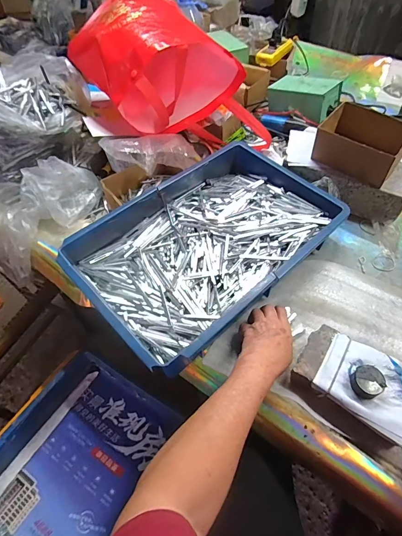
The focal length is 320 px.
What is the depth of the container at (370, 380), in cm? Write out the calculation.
Opposite edges: (349, 382), (386, 382)
Physical size ≈ 4.8 cm
Size in pixels = 386 − 349 = 37 px
Distance from the camera = focal length × physical size / size in pixels = 320 × 4.8 / 37 = 41.5 cm
